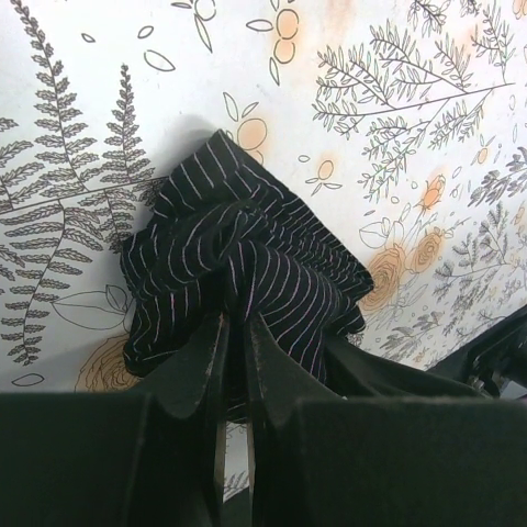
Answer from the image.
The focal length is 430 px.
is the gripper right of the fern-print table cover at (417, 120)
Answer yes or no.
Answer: No
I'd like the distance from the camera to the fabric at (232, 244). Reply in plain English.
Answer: The distance between the camera and the fabric at (232, 244) comes out to 137mm.
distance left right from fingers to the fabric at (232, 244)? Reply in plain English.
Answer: The left/right gap between the gripper fingers and the fabric at (232, 244) measures 1mm left.
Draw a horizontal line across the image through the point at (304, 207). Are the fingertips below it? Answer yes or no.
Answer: Yes.
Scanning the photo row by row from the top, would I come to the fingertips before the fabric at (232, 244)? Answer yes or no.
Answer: No.
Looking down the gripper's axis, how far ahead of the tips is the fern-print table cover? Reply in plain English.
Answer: Along where the gripper points, the separation between its tips and the fern-print table cover is 101mm.
